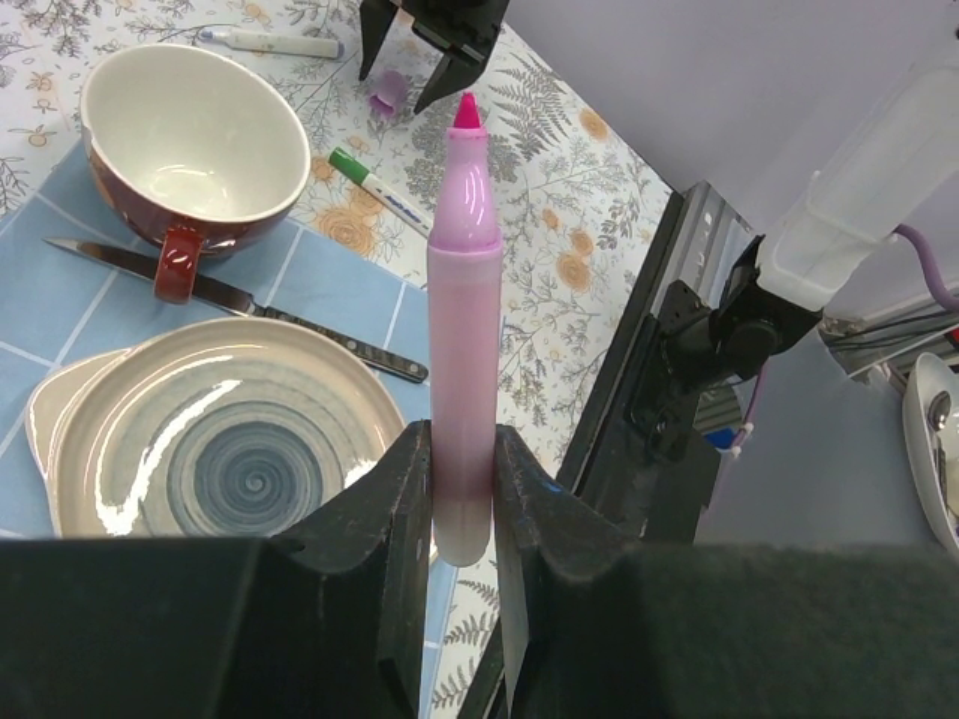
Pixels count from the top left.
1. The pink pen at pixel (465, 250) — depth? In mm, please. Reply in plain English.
The camera sees the pink pen at pixel (465, 250) at a depth of 104 millimeters.
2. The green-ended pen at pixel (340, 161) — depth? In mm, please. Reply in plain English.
The camera sees the green-ended pen at pixel (340, 161) at a depth of 438 millimeters.
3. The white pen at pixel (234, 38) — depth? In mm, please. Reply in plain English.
The camera sees the white pen at pixel (234, 38) at a depth of 429 millimeters.
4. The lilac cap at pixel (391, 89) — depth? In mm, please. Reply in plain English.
The camera sees the lilac cap at pixel (391, 89) at a depth of 493 millimeters.
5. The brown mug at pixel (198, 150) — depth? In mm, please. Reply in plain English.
The camera sees the brown mug at pixel (198, 150) at a depth of 358 millimeters.
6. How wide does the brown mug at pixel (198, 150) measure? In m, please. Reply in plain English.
For the brown mug at pixel (198, 150), the width is 0.113 meters.
